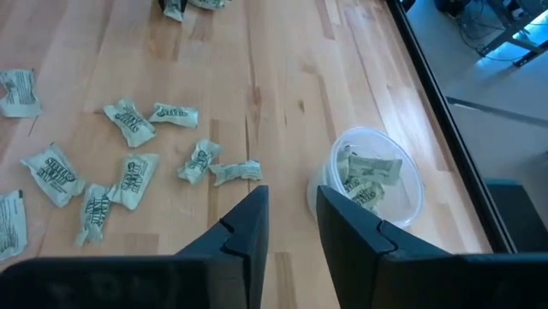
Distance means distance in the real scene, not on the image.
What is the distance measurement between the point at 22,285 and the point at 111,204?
246 mm

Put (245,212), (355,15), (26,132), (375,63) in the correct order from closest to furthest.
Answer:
(245,212) → (26,132) → (375,63) → (355,15)

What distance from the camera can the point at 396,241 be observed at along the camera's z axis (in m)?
0.064

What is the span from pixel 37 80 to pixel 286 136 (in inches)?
10.81

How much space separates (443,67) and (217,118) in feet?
9.100

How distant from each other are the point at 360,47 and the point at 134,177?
452mm

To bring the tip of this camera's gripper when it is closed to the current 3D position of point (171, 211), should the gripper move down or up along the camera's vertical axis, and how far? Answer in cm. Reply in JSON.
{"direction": "down", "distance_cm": 3.8}

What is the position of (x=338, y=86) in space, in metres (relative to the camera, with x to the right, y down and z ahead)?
(0.106, -0.106, 0.447)

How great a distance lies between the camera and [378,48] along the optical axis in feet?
1.792

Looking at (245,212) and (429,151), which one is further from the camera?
(429,151)

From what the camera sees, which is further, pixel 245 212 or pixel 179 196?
pixel 179 196

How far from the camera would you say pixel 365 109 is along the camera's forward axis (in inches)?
17.45

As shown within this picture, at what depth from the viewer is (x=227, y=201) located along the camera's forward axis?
0.961 ft

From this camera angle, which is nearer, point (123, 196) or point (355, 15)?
point (123, 196)

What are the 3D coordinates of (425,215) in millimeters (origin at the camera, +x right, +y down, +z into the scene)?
(211, 87, 382)

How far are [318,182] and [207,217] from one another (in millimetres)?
121

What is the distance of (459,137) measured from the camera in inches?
18.49

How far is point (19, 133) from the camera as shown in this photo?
25.3 centimetres

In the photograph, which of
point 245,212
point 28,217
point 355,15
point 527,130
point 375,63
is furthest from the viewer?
point 527,130

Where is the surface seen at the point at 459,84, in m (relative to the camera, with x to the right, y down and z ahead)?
(1.645, -0.598, 2.434)

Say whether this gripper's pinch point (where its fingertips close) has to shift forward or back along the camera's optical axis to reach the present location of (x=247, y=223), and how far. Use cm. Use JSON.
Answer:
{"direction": "back", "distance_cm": 3.6}

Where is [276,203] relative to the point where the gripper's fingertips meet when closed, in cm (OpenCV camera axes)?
(-0.6, 3.8, 20.2)

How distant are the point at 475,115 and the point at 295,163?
8.385 ft

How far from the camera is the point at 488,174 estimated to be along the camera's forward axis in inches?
76.81

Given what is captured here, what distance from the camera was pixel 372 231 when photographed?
6.9 centimetres

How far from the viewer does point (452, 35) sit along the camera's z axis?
113.48 inches

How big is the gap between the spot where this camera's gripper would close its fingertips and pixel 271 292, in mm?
194
